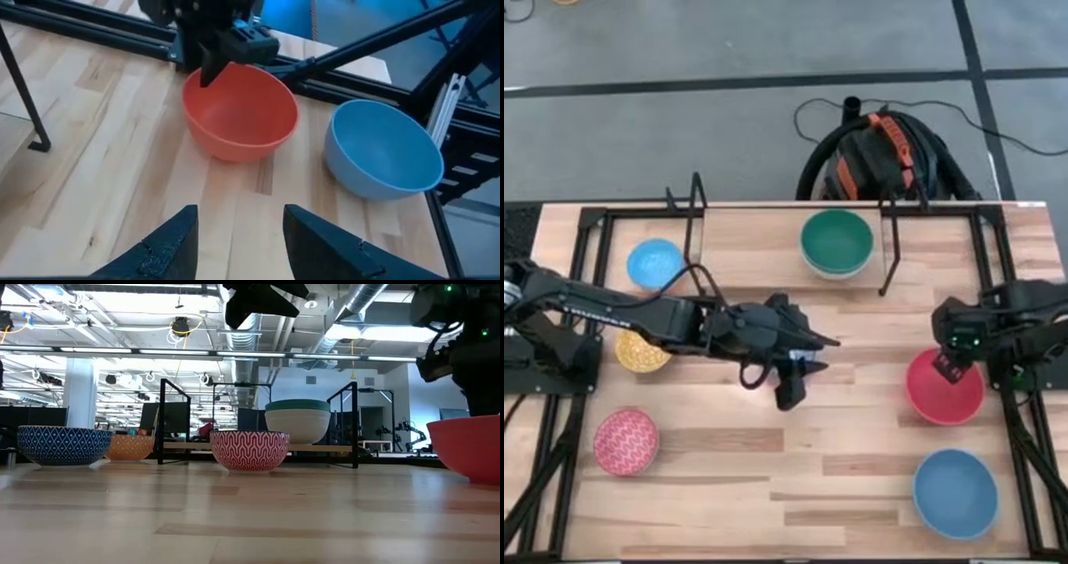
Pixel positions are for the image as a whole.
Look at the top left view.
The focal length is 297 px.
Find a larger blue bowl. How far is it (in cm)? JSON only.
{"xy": [383, 149], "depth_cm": 43.3}
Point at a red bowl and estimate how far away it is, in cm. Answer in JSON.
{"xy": [241, 108], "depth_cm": 43.5}
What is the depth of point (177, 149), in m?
0.40
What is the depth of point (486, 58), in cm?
40.5
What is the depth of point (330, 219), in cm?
37.9
